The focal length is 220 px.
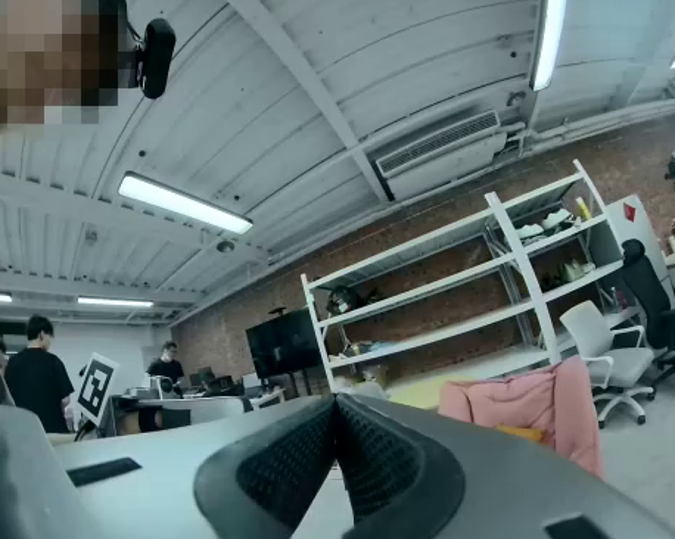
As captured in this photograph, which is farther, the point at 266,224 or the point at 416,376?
the point at 266,224

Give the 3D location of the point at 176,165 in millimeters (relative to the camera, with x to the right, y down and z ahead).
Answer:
(-1346, -897, 1577)

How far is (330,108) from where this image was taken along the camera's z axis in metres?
1.408

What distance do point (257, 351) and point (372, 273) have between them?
1801mm

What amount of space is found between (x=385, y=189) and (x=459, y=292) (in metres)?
1.449

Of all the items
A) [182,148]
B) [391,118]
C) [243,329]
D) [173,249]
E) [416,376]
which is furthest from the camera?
[243,329]

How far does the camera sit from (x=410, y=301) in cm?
241.4

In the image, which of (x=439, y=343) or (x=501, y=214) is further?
(x=439, y=343)

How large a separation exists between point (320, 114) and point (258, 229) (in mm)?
1737

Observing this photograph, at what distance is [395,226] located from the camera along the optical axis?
2682mm

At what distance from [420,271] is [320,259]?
1.350 m

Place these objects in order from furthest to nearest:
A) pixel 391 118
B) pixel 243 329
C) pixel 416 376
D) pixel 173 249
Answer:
pixel 243 329 > pixel 173 249 > pixel 416 376 > pixel 391 118

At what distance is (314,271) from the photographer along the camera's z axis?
3.090 m

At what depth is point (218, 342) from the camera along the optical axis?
3779 mm

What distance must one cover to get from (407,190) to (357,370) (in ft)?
7.126

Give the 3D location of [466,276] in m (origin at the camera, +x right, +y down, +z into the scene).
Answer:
(1.050, 0.040, 1.671)

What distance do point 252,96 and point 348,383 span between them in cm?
254.9

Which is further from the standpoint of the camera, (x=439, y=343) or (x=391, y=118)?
(x=439, y=343)

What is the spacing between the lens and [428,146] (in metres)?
1.900

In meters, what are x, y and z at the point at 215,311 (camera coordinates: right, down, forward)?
(-2.354, 0.781, 3.961)

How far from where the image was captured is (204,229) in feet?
8.138

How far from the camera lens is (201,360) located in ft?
13.062

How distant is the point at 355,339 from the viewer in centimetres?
261.9
